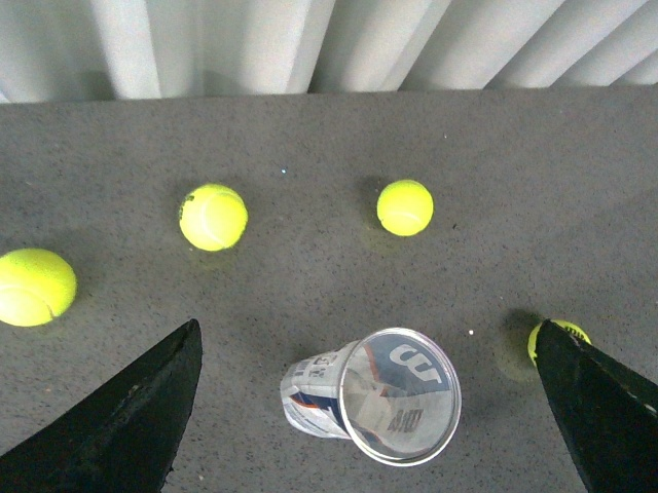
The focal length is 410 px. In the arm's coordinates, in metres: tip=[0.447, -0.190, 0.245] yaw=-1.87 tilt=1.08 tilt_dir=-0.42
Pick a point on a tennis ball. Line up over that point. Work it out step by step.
Tennis ball: at (37, 279)
Where the gripper would land: (251, 452)
Error right in the picture ≈ -0.192 m
Error up in the picture ≈ 0.114 m
Picture right, in the arm's axes = (cos(yaw), sin(yaw)) = (cos(-1.87), sin(-1.87)) = (-0.295, -0.956)
Picture up, in the arm's axes = (-sin(yaw), cos(yaw)) = (0.956, -0.295)
Move = error right × picture right + error up × picture up = -0.192 × (-0.295, -0.956) + 0.114 × (0.956, -0.295) = (0.166, 0.150) m
Target = tip + move = (0.447, -0.190) + (0.166, 0.150) = (0.613, -0.040) m
Distance to move = √(0.166² + 0.150²) = 0.224 m
Lined up before moving (within 0.02 m)? 0.224 ≥ 0.02, so no
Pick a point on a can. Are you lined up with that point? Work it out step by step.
Can: at (398, 420)
Where the gripper would land: (251, 452)
Error right in the picture ≈ 0.068 m
Error up in the picture ≈ 0.005 m
Picture right, in the arm's axes = (cos(yaw), sin(yaw)) = (cos(-1.87), sin(-1.87)) = (-0.295, -0.956)
Picture up, in the arm's axes = (-sin(yaw), cos(yaw)) = (0.956, -0.295)
Move = error right × picture right + error up × picture up = 0.068 × (-0.295, -0.956) + 0.005 × (0.956, -0.295) = (-0.015, -0.066) m
Target = tip + move = (0.447, -0.190) + (-0.015, -0.066) = (0.432, -0.256) m
Distance to move = √((-0.015)² + (-0.066)²) = 0.068 m
Lined up (within 0.02 m)? 0.068 ≥ 0.02, so no
